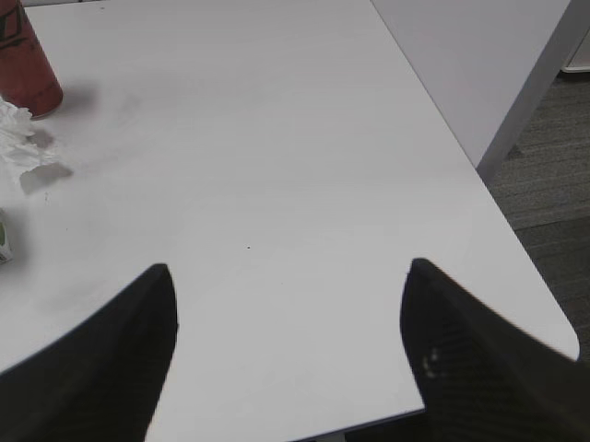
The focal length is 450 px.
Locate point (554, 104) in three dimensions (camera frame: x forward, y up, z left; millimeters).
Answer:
(1521, 333, -858)

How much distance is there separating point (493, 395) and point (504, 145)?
359 millimetres

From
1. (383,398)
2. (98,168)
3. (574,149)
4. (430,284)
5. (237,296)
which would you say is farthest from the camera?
(574,149)

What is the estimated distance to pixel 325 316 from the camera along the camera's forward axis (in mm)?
344

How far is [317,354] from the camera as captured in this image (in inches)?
12.87

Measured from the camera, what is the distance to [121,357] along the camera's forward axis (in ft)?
0.272

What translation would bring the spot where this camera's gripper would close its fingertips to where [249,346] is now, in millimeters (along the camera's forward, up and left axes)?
(209, -78, 33)

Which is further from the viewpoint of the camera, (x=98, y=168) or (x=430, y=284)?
(x=98, y=168)

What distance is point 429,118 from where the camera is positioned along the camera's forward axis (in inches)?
18.44

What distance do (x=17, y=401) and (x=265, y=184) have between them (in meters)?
0.357

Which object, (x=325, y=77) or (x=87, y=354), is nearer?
(x=87, y=354)

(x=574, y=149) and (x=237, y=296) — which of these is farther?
(x=574, y=149)

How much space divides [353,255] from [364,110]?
0.174 meters

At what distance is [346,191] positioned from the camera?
1.357ft

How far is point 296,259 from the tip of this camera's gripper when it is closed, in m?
0.252

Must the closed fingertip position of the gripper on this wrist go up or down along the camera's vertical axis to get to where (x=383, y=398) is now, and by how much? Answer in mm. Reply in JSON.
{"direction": "down", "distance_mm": 107}

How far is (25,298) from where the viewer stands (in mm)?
350

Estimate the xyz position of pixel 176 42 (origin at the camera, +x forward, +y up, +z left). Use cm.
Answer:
(53.8, 19.1, 14.2)

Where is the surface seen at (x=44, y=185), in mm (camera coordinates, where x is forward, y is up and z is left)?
(414, 17, 229)

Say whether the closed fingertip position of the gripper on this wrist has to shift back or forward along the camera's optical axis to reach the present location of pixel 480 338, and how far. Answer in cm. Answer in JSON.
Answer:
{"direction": "back", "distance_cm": 3.8}

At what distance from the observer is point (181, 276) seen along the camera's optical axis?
14.27 inches

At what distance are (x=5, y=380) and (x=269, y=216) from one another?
1.078 ft

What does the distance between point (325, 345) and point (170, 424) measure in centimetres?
11.6

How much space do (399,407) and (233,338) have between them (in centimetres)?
12.5

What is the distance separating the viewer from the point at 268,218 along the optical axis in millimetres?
396

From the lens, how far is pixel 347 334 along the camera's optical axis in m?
0.335

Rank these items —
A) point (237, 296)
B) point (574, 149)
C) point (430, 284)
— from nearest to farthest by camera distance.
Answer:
point (430, 284)
point (237, 296)
point (574, 149)
